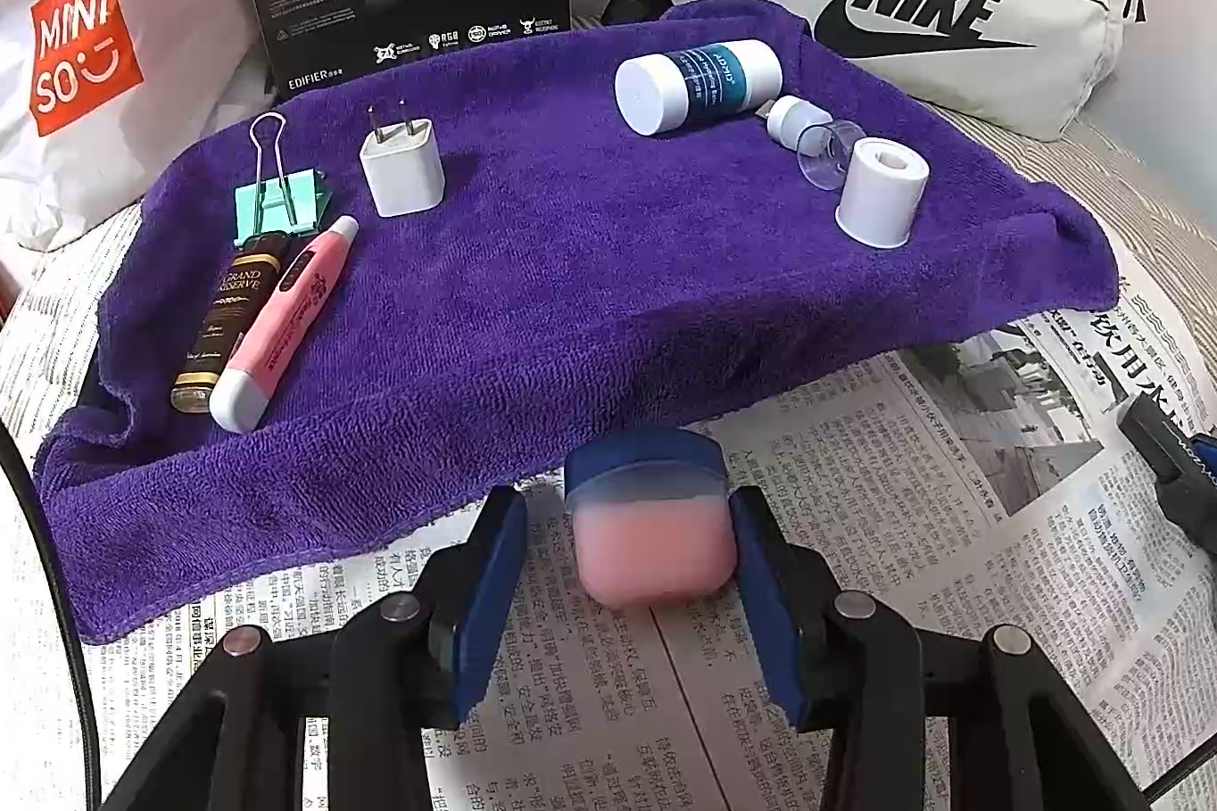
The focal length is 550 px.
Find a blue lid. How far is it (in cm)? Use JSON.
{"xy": [632, 446], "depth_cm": 11.3}
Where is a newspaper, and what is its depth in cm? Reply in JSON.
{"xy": [969, 483], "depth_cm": 12.7}
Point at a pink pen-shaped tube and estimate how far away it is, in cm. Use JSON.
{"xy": [240, 398], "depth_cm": 12.6}
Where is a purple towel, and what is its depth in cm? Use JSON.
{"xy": [597, 277], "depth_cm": 16.9}
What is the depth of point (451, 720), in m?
0.063
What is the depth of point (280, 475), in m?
0.095
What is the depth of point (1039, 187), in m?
0.154
